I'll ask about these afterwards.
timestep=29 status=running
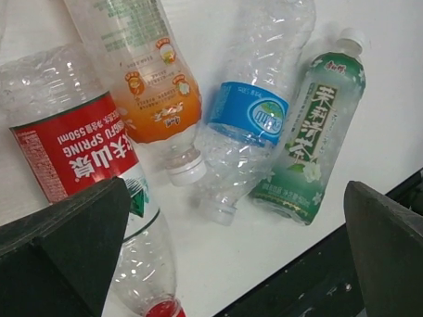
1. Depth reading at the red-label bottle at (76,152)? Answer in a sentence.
In camera coordinates, the red-label bottle at (76,152) has a depth of 25.1 centimetres.
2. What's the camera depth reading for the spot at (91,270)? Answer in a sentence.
From where the picture was taken, the spot at (91,270) is about 12.0 centimetres away.
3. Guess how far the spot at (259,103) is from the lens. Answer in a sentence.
The camera sees the spot at (259,103) at a depth of 33.5 centimetres.
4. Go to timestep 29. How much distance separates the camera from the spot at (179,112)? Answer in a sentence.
Relative to the camera, the spot at (179,112) sits at a depth of 28.3 centimetres.
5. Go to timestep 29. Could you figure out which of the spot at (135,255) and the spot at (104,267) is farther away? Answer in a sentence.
Given the spot at (135,255) and the spot at (104,267), the farther one from the lens is the spot at (135,255).
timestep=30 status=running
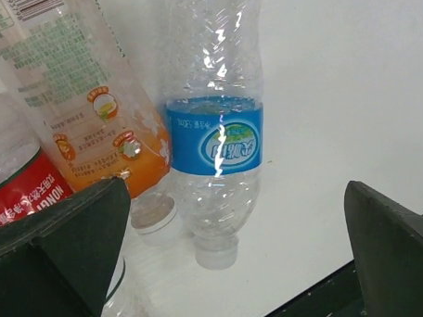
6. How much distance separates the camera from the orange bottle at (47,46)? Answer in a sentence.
From the viewpoint of this photo, the orange bottle at (47,46) is 19.6 centimetres away.
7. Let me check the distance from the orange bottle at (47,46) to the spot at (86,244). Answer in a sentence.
The orange bottle at (47,46) and the spot at (86,244) are 11.9 centimetres apart.
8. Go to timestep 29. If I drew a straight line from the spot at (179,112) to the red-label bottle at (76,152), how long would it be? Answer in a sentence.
The red-label bottle at (76,152) lies at a distance from the spot at (179,112) of about 7.3 centimetres.
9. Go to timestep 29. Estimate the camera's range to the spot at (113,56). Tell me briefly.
The scene depth at the spot at (113,56) is 27.0 centimetres.
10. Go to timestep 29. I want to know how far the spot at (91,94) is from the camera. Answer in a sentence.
From the look of it, the spot at (91,94) is 25.6 centimetres from the camera.
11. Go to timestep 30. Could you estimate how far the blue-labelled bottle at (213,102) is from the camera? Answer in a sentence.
The camera is separated from the blue-labelled bottle at (213,102) by 27.2 centimetres.
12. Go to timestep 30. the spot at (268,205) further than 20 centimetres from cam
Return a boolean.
True
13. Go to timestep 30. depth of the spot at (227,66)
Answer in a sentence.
From the lens, the spot at (227,66) is about 29.7 centimetres away.
